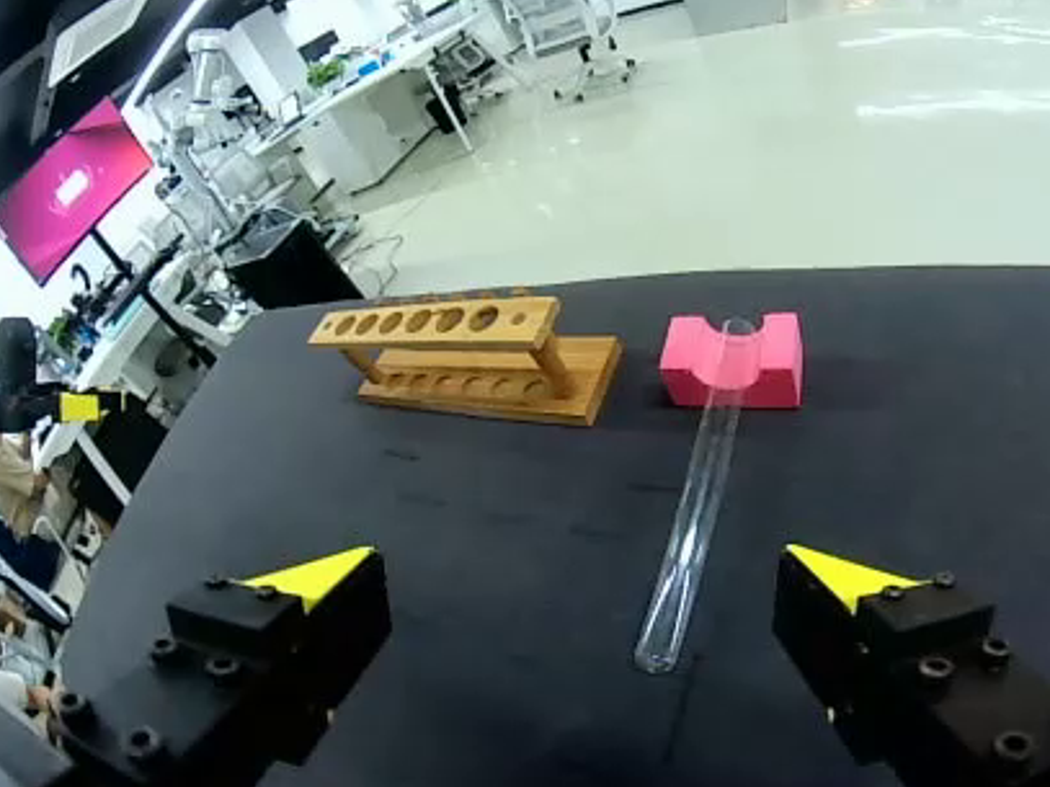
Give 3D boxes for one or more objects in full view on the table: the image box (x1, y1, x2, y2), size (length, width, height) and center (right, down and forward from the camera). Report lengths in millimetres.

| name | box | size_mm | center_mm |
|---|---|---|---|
| pink block | [660, 312, 802, 408] | [79, 41, 39] | [124, -16, 305] |

